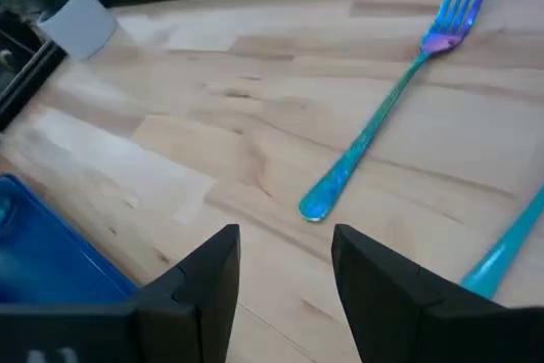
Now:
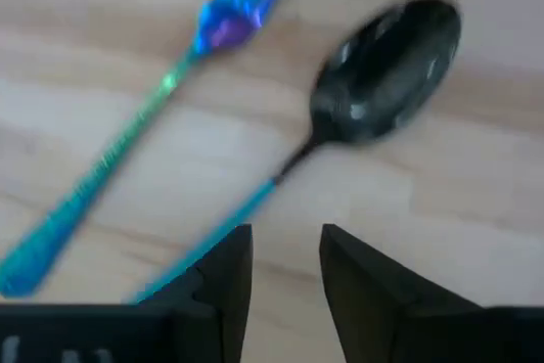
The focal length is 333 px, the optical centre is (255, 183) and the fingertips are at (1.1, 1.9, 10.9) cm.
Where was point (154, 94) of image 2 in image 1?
[397, 80]
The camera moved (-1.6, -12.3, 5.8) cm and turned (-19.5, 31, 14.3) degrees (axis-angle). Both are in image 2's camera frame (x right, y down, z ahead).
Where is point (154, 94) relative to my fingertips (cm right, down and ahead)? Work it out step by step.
Same point in image 1: (397, 80)
Lens distortion: small
With the camera's turn undone = (397, 80) rotated by (19.5, -31, -14.3) degrees = (168, -69)
Shift in y = -69 − 94 = -163 px
Pixels from centre = -69 − 183 = -252 px
Depth = (focal length × move down − pixels from centre × move ahead) ÷ shift = (333 × (-12.3) − (-252) × 5.8) ÷ (-163) = (-4095.9 − (-1461.6)) ÷ (-163) = -2634.3 ÷ (-163) = 16.2 cm
Right of the camera = (x − centre x) × depth ÷ focal length = (154 − 255) × 16.2 ÷ 333 = -4.9 cm
Down from the camera = (y − centre y) × depth ÷ focal length = (94 − 183) × 16.2 ÷ 333 = -4.3 cm
From the fingertips = (right, down, depth) − fingertips = (-4.9, -4.3, 16.2) − (1.1, 1.9, 10.9) = (-6.0, -6.2, 5.3) cm
Is that point where the fingertips would close? no
